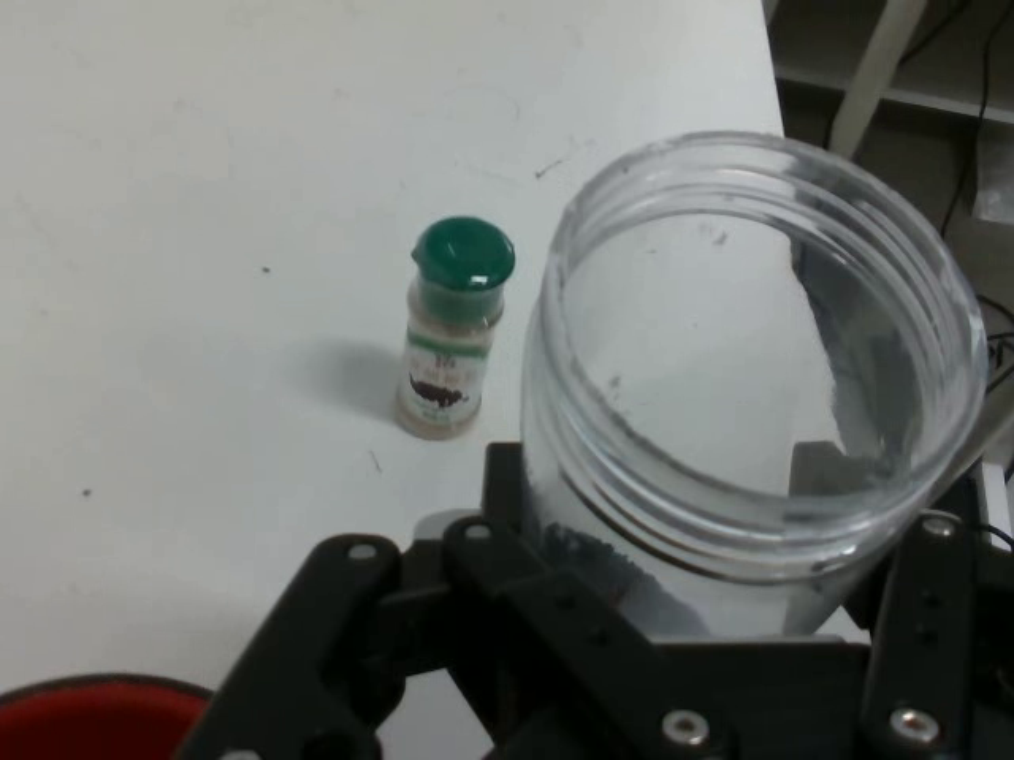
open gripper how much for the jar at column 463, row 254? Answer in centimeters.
3.2
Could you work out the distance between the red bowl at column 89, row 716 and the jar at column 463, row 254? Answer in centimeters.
19.1
